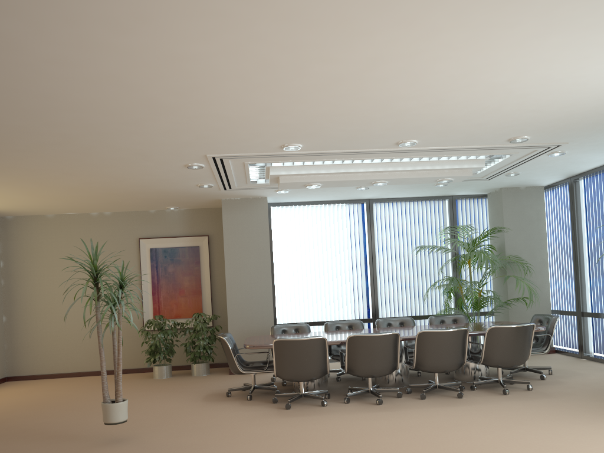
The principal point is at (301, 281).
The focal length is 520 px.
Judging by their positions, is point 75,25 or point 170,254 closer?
point 75,25

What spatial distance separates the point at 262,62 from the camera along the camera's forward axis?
368 cm

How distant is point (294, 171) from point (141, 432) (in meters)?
3.70

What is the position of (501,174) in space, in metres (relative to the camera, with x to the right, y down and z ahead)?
(3.11, -1.67, 8.13)

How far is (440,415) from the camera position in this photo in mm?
5529

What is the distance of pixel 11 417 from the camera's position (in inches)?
258

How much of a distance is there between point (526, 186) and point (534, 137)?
359cm

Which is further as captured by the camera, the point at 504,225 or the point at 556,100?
the point at 504,225

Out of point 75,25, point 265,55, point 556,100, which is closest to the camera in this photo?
point 75,25

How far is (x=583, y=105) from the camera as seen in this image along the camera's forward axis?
5.01 meters

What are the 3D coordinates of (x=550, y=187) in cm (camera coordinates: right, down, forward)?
(446, -169, 933)

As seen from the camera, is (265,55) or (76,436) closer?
(265,55)

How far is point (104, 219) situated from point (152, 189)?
240 cm

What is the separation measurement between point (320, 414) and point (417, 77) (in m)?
3.62

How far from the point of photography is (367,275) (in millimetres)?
9982

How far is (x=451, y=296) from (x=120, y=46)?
7248 mm

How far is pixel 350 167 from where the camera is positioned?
693 cm

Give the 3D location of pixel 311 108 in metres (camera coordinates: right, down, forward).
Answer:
(0.09, -1.56, 4.67)

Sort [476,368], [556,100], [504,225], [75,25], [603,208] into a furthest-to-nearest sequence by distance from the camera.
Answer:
[504,225] > [603,208] > [476,368] > [556,100] > [75,25]

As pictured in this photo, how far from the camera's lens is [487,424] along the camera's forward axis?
5102 millimetres

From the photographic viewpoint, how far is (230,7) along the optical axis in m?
2.94

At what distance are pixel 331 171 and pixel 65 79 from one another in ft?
12.4

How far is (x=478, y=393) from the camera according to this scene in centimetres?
651
